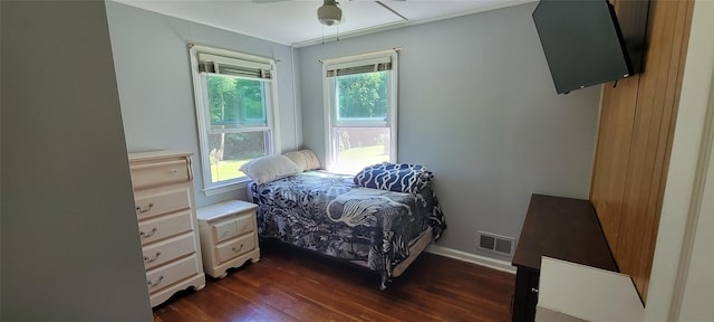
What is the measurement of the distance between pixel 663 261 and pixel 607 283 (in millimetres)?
582

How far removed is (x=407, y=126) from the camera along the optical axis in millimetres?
3072

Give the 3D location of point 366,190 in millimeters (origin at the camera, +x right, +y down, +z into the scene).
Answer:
(90, 282, 2785)

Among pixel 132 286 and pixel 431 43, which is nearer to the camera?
pixel 132 286

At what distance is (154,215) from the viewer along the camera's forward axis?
2148 millimetres

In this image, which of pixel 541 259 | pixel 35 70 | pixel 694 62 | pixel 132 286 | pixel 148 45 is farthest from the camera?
pixel 148 45

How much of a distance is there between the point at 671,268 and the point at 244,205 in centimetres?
290

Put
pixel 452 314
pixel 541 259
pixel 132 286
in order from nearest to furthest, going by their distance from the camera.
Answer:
pixel 132 286, pixel 541 259, pixel 452 314

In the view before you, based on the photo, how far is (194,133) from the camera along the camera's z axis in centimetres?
284

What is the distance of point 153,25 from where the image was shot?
97.7 inches

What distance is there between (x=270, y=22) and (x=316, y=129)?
1370 millimetres

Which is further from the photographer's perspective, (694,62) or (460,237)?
(460,237)

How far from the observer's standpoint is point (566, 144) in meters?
2.32

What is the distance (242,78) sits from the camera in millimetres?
3207

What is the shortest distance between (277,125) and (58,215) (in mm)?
2955

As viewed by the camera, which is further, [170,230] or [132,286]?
[170,230]

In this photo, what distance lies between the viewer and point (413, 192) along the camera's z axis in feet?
8.66

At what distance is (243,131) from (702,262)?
3376mm

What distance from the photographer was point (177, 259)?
2.31 metres

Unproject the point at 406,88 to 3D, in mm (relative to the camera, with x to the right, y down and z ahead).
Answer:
(513, -744, 3021)

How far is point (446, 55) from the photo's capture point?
276cm

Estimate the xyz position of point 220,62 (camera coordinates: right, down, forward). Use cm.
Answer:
(-137, -99, 294)

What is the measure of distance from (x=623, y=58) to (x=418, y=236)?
1.94 m
